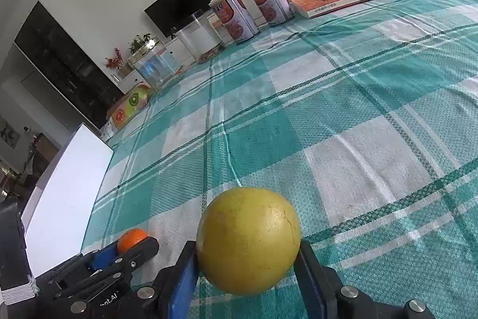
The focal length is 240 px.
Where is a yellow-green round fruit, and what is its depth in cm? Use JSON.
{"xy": [247, 243], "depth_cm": 9.5}
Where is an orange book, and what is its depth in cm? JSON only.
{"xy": [316, 2], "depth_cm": 35.5}
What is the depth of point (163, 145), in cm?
33.4
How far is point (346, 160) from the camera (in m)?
0.163
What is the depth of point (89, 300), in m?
0.119
